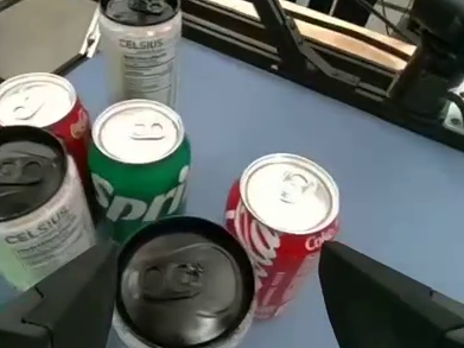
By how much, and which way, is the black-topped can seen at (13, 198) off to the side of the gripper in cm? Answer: Lining my fingers up with the black-topped can seen at (13, 198) takes a sideways move of 8.3 cm to the left.
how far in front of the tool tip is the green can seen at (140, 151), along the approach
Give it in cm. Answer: The approach depth from the fingertips to the green can seen at (140, 151) is about 12.1 cm.
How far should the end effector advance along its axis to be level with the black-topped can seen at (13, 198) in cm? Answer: Only counting the approach direction, the black-topped can seen at (13, 198) is forward of the fingertip plane by 5.4 cm.
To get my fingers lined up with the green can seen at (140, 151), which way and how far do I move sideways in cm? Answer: The side-to-side move that centers the gripper on the green can seen at (140, 151) is 3.6 cm to the left.
